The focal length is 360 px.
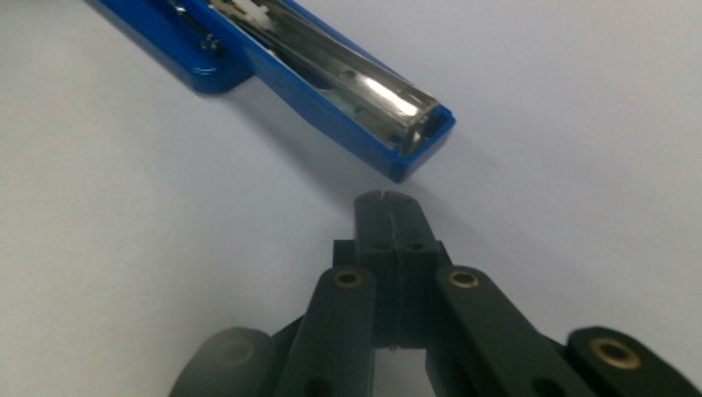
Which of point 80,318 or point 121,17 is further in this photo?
point 121,17

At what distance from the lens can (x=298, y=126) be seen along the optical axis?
140mm

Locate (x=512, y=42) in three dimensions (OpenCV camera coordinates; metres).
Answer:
(0.077, -0.074, 0.170)

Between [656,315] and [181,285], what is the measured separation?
0.15 m

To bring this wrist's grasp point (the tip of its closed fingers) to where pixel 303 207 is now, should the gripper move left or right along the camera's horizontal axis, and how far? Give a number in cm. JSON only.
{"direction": "left", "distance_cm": 2.5}

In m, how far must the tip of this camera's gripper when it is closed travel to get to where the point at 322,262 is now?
0.02

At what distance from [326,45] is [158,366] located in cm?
10.6

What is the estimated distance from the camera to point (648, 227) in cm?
13.1

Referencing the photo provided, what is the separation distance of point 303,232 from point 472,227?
2.32 inches

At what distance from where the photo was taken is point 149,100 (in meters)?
0.14

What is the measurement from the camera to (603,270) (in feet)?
0.40

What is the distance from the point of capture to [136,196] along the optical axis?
0.12m

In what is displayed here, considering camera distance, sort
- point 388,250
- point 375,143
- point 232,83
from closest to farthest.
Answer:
point 388,250 → point 375,143 → point 232,83

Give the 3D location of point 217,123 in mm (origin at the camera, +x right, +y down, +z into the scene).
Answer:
(-51, -29, 138)

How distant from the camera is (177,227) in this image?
0.12 m

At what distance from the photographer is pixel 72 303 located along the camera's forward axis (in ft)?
0.35

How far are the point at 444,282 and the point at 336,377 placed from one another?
0.03 metres

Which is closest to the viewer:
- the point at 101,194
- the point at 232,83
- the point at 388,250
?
the point at 388,250

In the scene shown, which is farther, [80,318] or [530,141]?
[530,141]

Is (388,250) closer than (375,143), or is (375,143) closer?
(388,250)

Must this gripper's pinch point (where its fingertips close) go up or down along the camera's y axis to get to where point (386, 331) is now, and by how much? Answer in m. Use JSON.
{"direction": "down", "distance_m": 0.022}

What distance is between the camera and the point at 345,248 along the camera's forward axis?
0.08 meters

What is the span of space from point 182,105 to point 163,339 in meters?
0.09

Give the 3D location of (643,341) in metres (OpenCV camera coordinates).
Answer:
(0.092, 0.046, 0.113)

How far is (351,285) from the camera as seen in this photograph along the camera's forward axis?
2.69 inches

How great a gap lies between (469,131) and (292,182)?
0.07m

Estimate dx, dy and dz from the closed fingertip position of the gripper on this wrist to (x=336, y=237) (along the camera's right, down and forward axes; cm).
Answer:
(-1.3, 0.7, 0.9)
